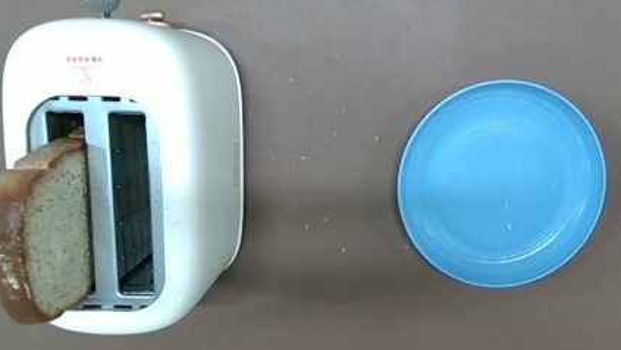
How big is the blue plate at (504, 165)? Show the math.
True span ~ 19.8 cm
Opposite edges: (398, 183), (605, 183)
Span in the image = 605 - 398 = 207 px
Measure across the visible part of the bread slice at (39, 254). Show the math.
True span ~ 10.4 cm
Opposite edges: (34, 151), (43, 321)
Span in the image = sqrt((43 - 34)**2 + (321 - 151)**2) = 170 px
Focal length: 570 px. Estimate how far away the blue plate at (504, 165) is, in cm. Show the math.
Depth = focal length * true span / span in the image = 570 * 19.8 / 207 = 54.5 cm
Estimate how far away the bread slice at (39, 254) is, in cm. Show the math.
Depth = focal length * true span / span in the image = 570 * 10.4 / 170 = 34.9 cm
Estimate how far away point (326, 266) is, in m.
0.57
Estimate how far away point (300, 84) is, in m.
0.54
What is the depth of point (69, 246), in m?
0.37
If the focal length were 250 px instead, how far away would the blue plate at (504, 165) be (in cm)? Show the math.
Depth = focal length * true span / span in the image = 250 * 19.8 / 207 = 23.9 cm
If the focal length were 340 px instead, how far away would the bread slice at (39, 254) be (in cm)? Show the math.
Depth = focal length * true span / span in the image = 340 * 10.4 / 170 = 20.8 cm
